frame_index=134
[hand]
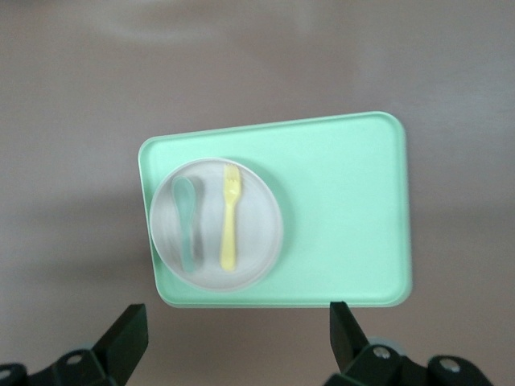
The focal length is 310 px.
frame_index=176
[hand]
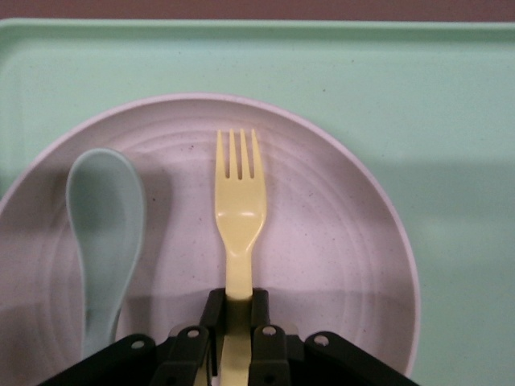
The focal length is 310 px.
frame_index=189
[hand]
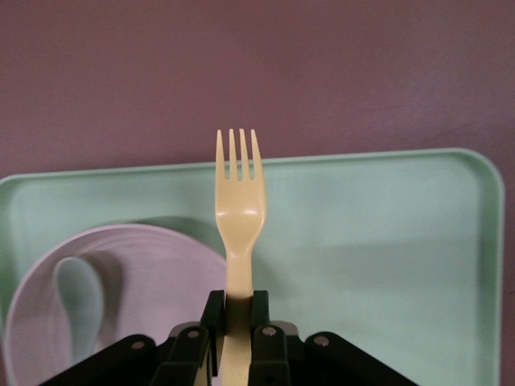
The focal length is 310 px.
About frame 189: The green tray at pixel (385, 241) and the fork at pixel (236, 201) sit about 13.4 centimeters from each other.
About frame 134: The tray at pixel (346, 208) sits 42.9 centimeters from the camera.
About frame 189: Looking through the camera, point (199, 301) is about 24.3 centimeters away.
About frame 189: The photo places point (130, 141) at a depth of 23.5 centimeters.
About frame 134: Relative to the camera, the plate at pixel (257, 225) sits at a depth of 45.6 centimeters.
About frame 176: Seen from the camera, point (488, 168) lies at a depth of 16.2 centimeters.
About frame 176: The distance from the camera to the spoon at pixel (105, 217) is 14.8 centimeters.
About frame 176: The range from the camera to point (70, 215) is 14.4 centimeters.
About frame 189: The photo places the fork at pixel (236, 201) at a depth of 15.2 centimeters.
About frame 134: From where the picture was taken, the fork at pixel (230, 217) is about 45.9 centimeters away.
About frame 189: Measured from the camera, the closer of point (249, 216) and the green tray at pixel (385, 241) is point (249, 216).
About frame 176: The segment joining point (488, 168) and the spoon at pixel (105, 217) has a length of 19.7 centimeters.
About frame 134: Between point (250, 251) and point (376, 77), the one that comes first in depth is point (376, 77).
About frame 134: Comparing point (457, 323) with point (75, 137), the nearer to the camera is point (457, 323).
